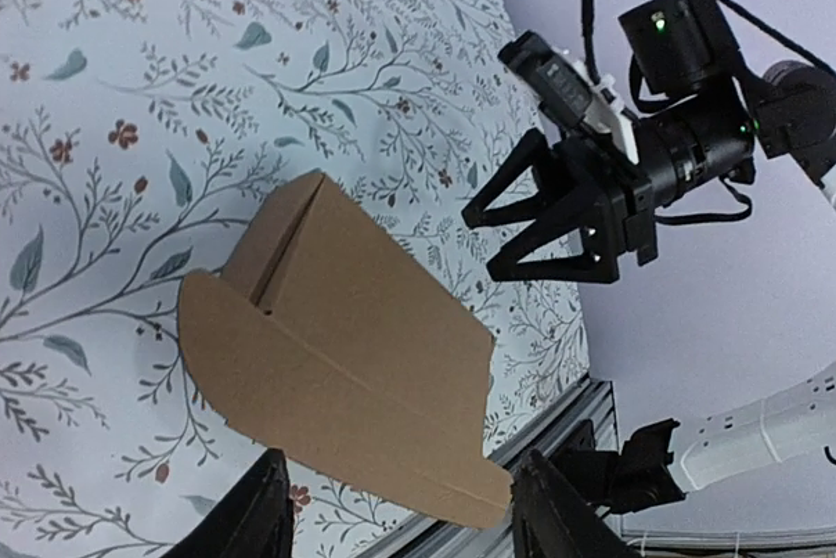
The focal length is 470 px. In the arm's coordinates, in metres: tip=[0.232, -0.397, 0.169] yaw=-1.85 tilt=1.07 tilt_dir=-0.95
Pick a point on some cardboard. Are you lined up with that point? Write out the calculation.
Cardboard: pixel (330, 349)
Spot straight below the gripper: (149, 410)
Offset right in the picture ≈ 0.056 m
Offset up in the picture ≈ 0.036 m
Picture right, in the arm's axes = (cos(yaw), sin(yaw)) = (cos(-1.85), sin(-1.85)) = (-0.276, -0.961)
Picture up, in the arm's axes = (-sin(yaw), cos(yaw)) = (0.961, -0.276)
Move = offset right · picture right + offset up · picture up = 0.056 · (-0.276, -0.961) + 0.036 · (0.961, -0.276) = (0.019, -0.064) m
New position = tip + move = (0.232, -0.397) + (0.019, -0.064) = (0.251, -0.461) m
Length of the move = √(0.019² + (-0.064)²) = 0.067 m
Lined up (within 0.02 m)? 0.067 ≥ 0.02, so no
